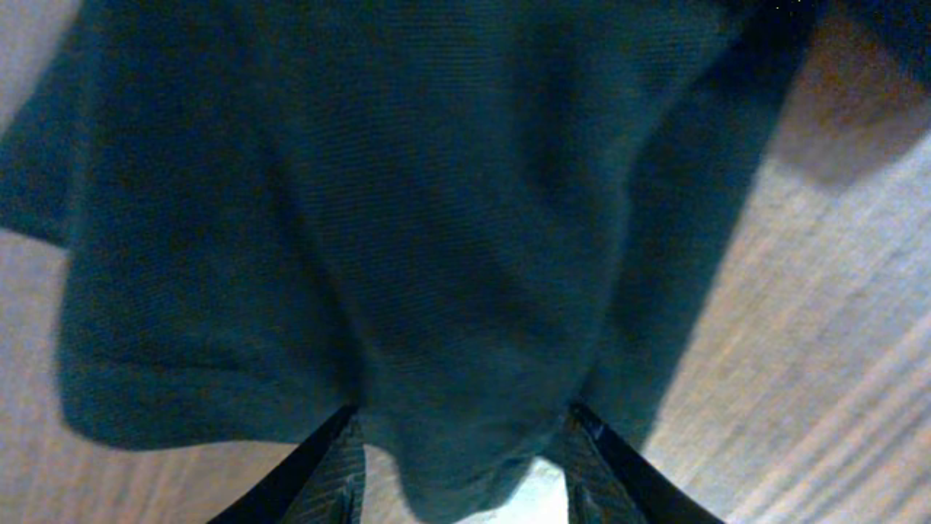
1. up or down, tool frame, gripper line to the fabric seen at (x=386, y=201), how far
A. up 0.040 metres
B. down 0.040 metres
A
2. Advance the TCP 0.009 metres along its approach direction: would it remain short of the fabric seen at (x=386, y=201)?
A. Yes
B. No
A
3. From the wrist camera view, is the fabric seen at (x=386, y=201) on the gripper's left side?
A. No
B. Yes
B
